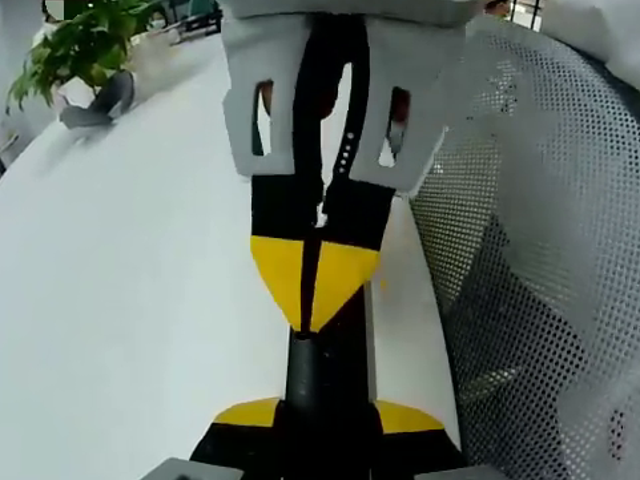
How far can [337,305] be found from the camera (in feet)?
0.372

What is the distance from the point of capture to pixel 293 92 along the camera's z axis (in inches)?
3.30

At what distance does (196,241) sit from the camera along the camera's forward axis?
194mm

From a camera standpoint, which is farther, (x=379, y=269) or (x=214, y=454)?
(x=379, y=269)

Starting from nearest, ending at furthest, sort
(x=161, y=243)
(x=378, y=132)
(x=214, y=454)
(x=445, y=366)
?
1. (x=214, y=454)
2. (x=378, y=132)
3. (x=445, y=366)
4. (x=161, y=243)

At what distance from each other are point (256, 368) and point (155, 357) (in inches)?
2.63

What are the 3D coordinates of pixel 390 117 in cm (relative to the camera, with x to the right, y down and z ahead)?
(2.3, -4.1, 8.5)

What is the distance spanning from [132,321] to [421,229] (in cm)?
21.8

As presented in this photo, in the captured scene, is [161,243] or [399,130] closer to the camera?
[399,130]

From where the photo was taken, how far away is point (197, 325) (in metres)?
0.153

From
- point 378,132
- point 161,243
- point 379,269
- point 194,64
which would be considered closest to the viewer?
point 378,132

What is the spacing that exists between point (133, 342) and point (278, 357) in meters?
0.099

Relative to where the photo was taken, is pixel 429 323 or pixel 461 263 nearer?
pixel 429 323

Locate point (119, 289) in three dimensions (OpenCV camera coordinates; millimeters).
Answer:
(-151, 34, 169)

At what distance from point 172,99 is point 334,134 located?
33.8 cm

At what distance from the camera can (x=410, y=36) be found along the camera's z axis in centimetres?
6.7

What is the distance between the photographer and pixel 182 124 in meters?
0.325

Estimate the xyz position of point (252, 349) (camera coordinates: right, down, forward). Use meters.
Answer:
(-0.038, 0.060, 0.144)

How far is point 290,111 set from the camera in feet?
0.284

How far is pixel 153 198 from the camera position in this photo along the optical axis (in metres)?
0.230

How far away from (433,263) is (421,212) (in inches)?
2.02

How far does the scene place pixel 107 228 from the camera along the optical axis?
0.211 meters
